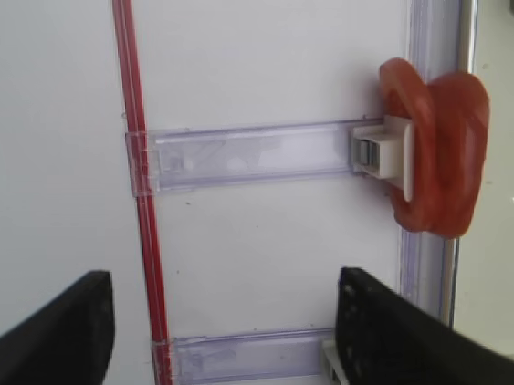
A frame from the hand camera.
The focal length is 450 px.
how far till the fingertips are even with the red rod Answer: 15.0 cm.
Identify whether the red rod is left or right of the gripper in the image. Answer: Left.
